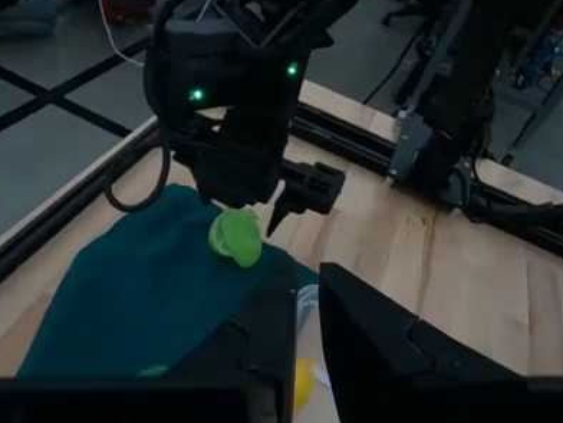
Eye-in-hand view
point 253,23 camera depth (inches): 13.4
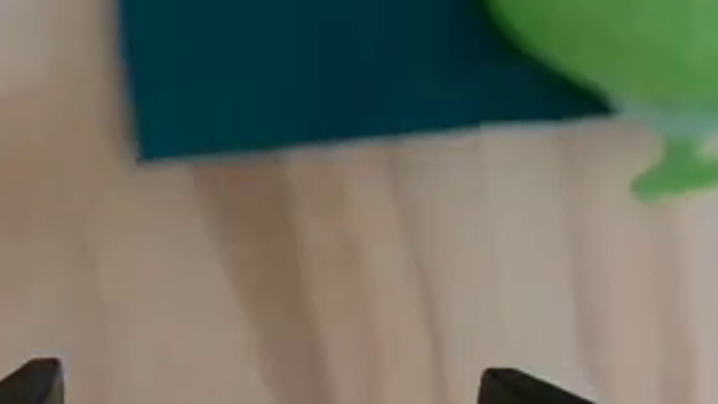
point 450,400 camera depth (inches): 8.5
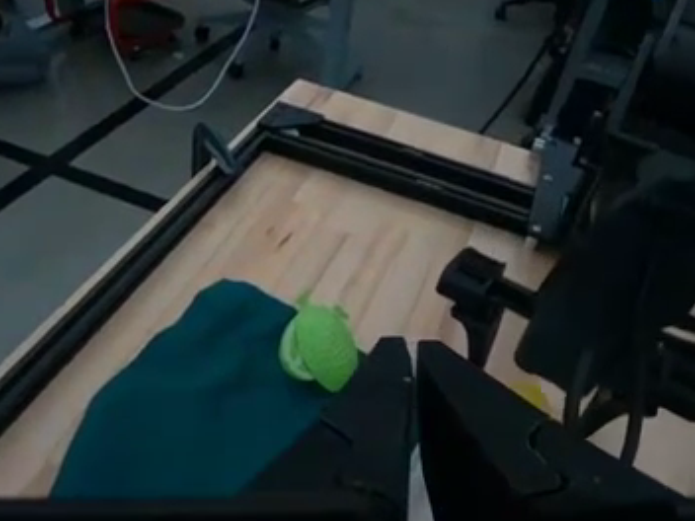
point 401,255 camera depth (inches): 24.7
